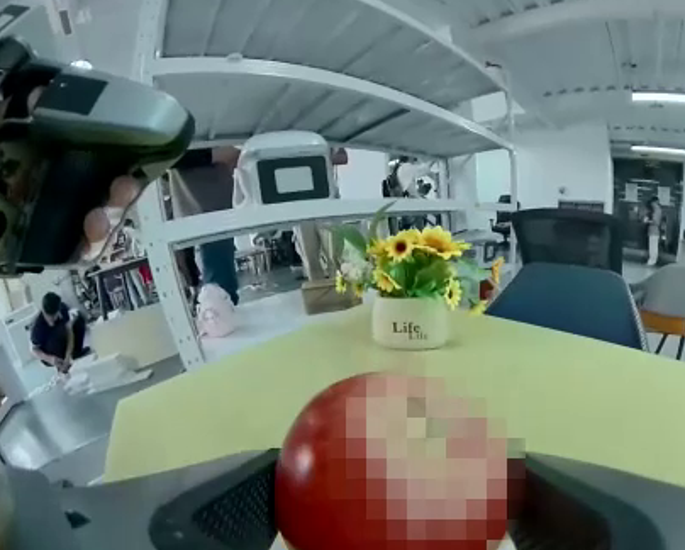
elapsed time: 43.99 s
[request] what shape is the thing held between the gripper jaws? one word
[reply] Round
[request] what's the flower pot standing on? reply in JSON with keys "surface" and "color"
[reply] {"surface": "table", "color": "yellow-green"}
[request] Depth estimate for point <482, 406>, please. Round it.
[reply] It's about 0.20 m away.
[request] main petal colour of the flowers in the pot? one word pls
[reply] Yellow
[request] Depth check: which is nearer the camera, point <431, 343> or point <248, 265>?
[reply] Pretty sure it's point <431, 343>.
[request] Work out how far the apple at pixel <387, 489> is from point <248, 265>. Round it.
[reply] approx 6.04 m
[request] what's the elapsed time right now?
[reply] The elapsed time is 43.99 s.
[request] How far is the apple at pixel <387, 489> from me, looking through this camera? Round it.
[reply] That's 0.05 m.
